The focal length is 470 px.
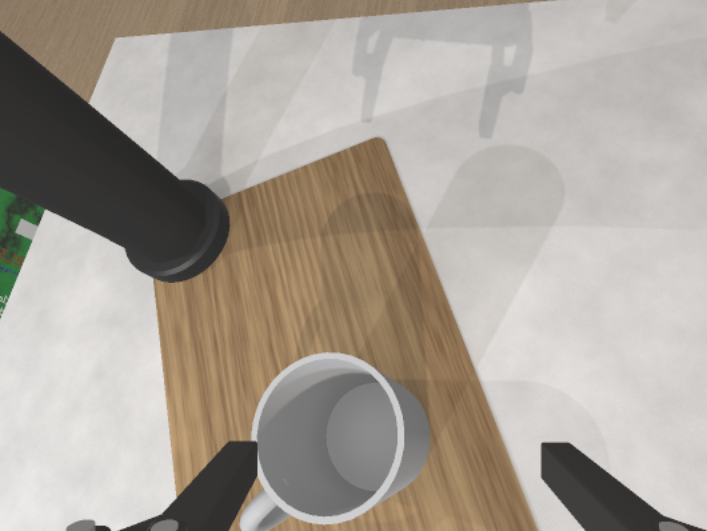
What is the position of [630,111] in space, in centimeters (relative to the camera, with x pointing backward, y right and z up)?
(-34.9, 21.3, 11.8)

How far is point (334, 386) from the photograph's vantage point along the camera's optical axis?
0.964 ft

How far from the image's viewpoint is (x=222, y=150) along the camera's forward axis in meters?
0.439

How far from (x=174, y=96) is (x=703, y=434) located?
20.45 inches

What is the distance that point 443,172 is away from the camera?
37.1cm

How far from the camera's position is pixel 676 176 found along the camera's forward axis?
1.060ft

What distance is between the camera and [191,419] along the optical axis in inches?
13.90

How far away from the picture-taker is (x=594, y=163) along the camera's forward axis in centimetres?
34.2

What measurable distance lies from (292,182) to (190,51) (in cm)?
21.9

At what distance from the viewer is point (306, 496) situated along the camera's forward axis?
0.232m

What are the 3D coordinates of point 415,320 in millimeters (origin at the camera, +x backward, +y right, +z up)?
(-335, 45, -40)

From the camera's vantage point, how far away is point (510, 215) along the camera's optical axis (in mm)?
345

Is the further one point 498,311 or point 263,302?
point 263,302

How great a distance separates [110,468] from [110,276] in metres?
0.159

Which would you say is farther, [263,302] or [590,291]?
[263,302]

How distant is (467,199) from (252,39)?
29.2 cm
